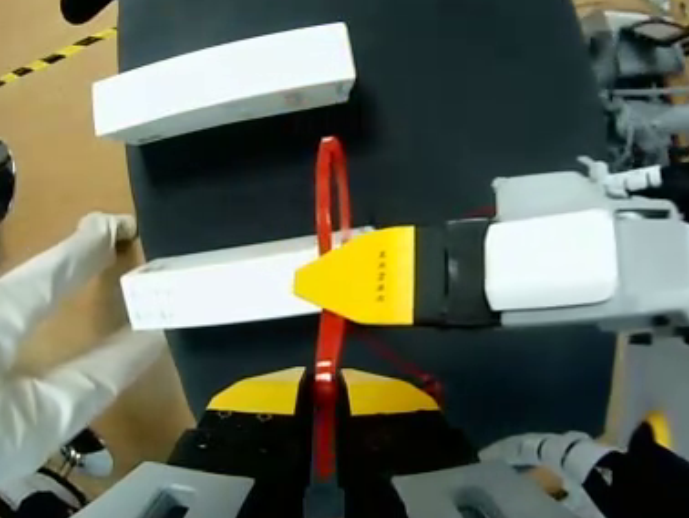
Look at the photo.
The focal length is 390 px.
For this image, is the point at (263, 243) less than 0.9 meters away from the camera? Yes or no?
Yes.

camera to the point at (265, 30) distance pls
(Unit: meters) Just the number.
0.42

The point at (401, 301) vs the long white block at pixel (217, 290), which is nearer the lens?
point at (401, 301)

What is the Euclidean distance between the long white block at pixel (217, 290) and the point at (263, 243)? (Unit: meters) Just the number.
0.12

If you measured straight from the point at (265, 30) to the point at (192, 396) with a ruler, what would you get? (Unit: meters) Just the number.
0.51

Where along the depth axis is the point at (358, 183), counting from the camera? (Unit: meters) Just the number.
0.46

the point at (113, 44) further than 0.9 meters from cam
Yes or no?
Yes.

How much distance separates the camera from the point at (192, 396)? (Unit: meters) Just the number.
0.50

